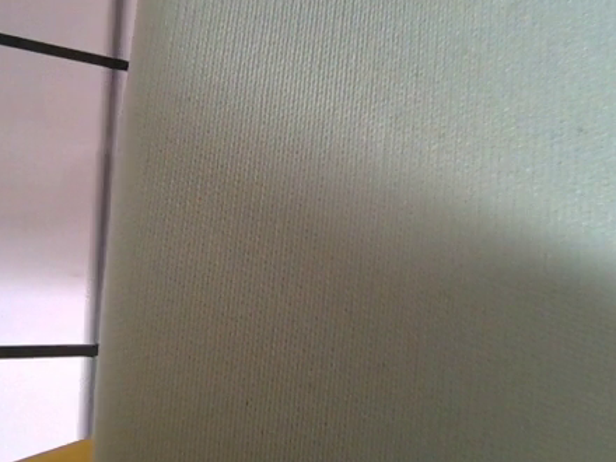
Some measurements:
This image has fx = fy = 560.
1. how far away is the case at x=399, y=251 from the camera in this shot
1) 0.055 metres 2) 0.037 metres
1) 0.055 metres
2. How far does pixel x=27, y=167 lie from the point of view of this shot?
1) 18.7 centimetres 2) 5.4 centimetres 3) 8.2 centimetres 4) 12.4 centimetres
1) 18.7 centimetres
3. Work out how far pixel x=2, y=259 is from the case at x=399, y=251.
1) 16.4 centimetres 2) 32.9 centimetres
1) 16.4 centimetres
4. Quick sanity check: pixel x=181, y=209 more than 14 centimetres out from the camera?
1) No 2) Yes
1) No
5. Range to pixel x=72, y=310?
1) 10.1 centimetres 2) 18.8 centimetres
2) 18.8 centimetres
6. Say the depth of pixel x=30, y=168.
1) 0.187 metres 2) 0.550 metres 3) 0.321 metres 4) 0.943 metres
1) 0.187 metres
